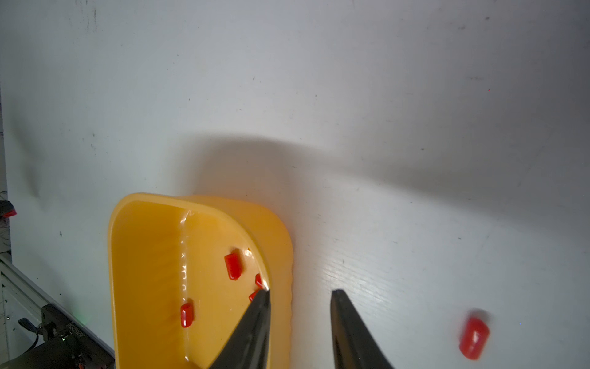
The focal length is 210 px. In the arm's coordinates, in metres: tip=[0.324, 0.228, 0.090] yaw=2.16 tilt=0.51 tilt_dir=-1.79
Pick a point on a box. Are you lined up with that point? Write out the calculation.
Box: at (209, 271)
Where the gripper would land: (331, 239)
Offset right in the picture ≈ -0.130 m
Offset up in the picture ≈ -0.050 m
Picture right, in the arm's axes = (cos(yaw), sin(yaw)) = (cos(2.16), sin(2.16)) = (-0.556, 0.831)
Picture up, in the arm's axes = (-sin(yaw), cos(yaw)) = (-0.831, -0.556)
Move = offset right · picture right + offset up · picture up = -0.130 · (-0.556, 0.831) + (-0.050) · (-0.831, -0.556) = (0.114, -0.080) m
New position = tip + move = (0.324, 0.228) + (0.114, -0.080) = (0.438, 0.148) m
Length of the move = √(0.114² + (-0.080)²) = 0.139 m
Lined up (within 0.02 m)? 0.139 ≥ 0.02, so no
